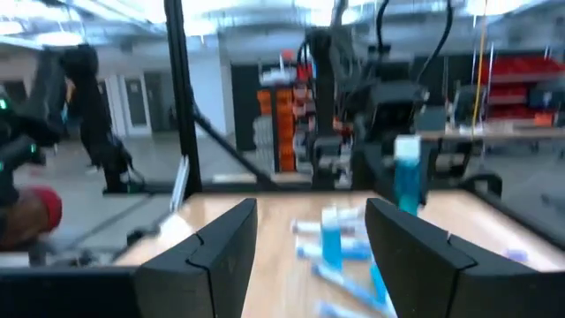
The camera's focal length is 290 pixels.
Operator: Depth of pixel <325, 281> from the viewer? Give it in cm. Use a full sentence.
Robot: In this image, the depth of pixel <325, 281> is roughly 40.4 cm.
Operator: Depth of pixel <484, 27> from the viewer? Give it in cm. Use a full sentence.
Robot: In this image, the depth of pixel <484, 27> is roughly 462.3 cm.
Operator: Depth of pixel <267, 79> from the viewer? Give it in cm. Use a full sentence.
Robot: In this image, the depth of pixel <267, 79> is roughly 278.0 cm.
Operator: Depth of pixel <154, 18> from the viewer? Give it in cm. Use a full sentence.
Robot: In this image, the depth of pixel <154, 18> is roughly 449.5 cm.
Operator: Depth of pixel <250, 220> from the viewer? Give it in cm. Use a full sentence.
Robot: In this image, the depth of pixel <250, 220> is roughly 9.0 cm.
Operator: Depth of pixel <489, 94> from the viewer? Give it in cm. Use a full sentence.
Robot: In this image, the depth of pixel <489, 94> is roughly 430.9 cm.
